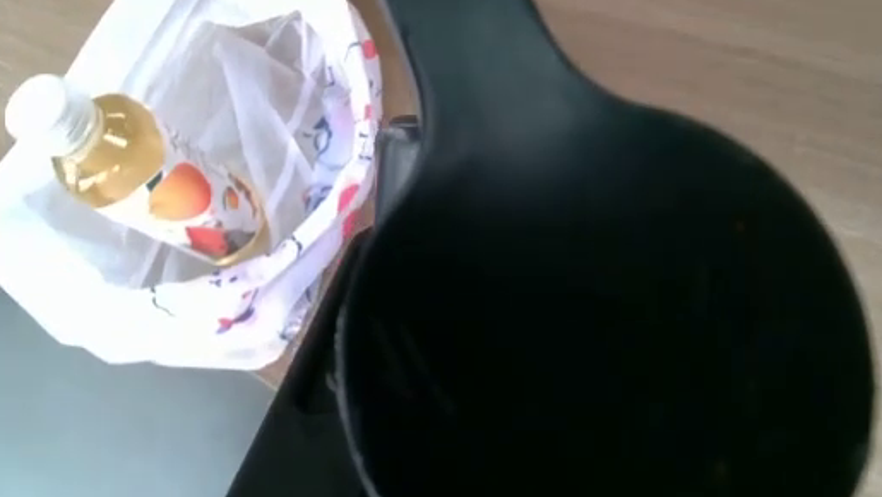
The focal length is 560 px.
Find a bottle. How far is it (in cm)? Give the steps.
Location: (134, 172)
Edge pixels: (108, 214), (170, 130)
Span in pixels = √((170 − 108)² + (214 − 130)²) = 104 px
Real span ≈ 6.2 cm
Depth = focal length × real span ÷ span in pixels = 560 × 6.2 ÷ 104 = 33.4 cm
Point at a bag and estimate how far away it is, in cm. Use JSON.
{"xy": [127, 299], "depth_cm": 34.4}
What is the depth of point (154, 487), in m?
1.180
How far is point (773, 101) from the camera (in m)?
0.369
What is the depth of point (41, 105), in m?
0.286
